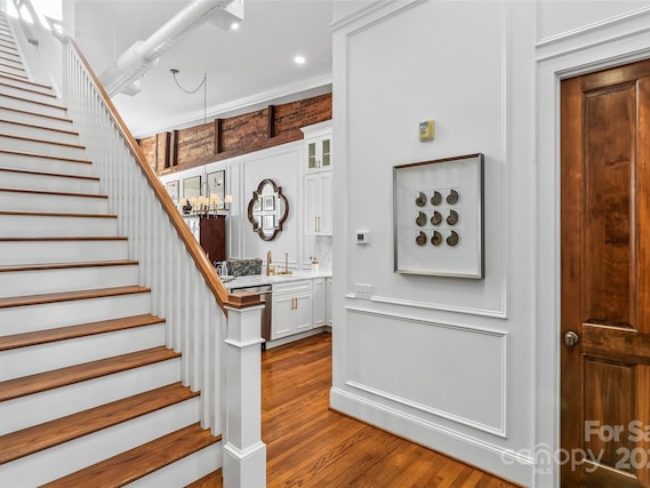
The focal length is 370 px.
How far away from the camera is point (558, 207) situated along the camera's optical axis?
2002 millimetres

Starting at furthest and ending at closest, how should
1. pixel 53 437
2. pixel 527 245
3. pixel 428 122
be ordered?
pixel 428 122
pixel 527 245
pixel 53 437

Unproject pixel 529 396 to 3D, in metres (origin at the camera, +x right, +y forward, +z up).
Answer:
(1.17, 2.07, -0.87)

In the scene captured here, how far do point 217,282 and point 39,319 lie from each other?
1.14m

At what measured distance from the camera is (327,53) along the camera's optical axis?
16.9ft

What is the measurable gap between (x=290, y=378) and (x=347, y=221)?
1.82 m

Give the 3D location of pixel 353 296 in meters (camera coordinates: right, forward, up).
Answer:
(0.23, 2.97, -0.42)

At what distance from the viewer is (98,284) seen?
2.66m

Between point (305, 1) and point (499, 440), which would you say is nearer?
point (499, 440)

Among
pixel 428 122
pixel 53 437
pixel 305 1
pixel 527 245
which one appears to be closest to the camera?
pixel 53 437

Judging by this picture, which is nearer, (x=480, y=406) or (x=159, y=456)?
(x=159, y=456)

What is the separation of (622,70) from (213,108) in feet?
23.2

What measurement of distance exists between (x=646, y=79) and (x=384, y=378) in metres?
2.38

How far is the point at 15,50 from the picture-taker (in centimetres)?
523

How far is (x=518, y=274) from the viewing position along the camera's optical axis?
212 cm

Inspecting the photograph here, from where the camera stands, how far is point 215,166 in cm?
780

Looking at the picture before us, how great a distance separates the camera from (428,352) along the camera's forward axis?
2.53m

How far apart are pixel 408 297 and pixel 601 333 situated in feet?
3.71

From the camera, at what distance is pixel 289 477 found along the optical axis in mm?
2235

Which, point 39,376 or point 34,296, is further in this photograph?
point 34,296

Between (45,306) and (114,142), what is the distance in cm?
138

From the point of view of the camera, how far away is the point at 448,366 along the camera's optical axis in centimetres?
243

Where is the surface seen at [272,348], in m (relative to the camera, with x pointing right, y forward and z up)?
(-0.67, 4.81, -1.35)
